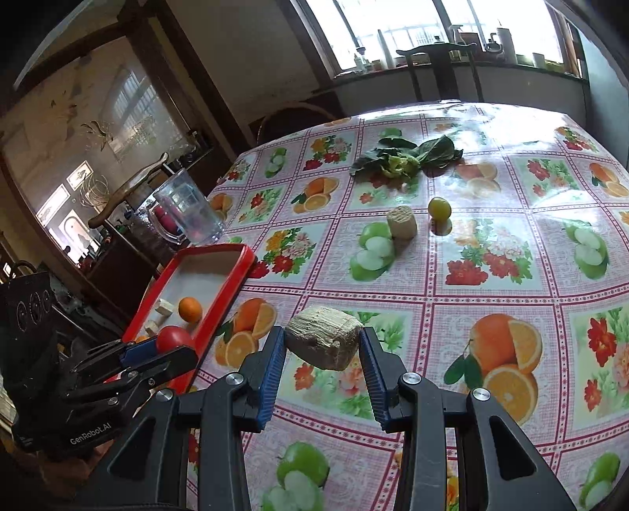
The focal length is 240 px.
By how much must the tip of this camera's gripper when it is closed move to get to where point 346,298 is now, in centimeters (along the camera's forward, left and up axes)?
(10.2, -2.3, 0.9)

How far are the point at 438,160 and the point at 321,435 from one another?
0.362 metres

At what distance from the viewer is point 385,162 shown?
0.331 m

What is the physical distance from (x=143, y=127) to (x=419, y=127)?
171.9 cm

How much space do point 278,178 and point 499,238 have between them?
1.335ft

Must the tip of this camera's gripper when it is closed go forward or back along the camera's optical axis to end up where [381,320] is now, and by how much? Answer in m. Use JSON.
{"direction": "forward", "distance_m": 0.071}

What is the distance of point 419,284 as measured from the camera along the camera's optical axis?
208 mm

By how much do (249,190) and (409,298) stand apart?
0.422m

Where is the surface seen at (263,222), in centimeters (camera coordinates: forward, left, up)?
(40.2, 10.0, 8.3)

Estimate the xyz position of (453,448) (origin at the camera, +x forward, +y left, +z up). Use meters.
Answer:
(0.110, -0.088, -0.119)

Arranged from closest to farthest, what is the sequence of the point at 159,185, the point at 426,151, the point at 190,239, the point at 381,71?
the point at 426,151, the point at 190,239, the point at 159,185, the point at 381,71

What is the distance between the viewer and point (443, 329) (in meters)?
0.172

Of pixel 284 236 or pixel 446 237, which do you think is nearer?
pixel 446 237

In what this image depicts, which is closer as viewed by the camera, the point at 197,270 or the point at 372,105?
the point at 197,270

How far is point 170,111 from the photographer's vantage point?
3.984 ft

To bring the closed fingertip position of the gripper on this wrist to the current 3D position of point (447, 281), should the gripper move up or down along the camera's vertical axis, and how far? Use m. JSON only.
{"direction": "up", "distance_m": 0.026}

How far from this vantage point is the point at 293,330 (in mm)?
114

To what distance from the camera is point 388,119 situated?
39.8 centimetres

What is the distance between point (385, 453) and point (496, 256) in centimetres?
19.8

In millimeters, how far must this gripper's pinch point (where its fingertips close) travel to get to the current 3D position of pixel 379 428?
86

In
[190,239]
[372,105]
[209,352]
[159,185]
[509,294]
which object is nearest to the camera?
[509,294]

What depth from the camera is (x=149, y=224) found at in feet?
2.289

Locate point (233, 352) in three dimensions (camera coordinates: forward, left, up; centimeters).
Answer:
(23.8, 9.4, -8.8)

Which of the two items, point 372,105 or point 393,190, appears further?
point 372,105

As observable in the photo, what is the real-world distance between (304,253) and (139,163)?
1.574m

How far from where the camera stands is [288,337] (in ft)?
0.377

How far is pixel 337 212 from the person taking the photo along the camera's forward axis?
1.076 feet
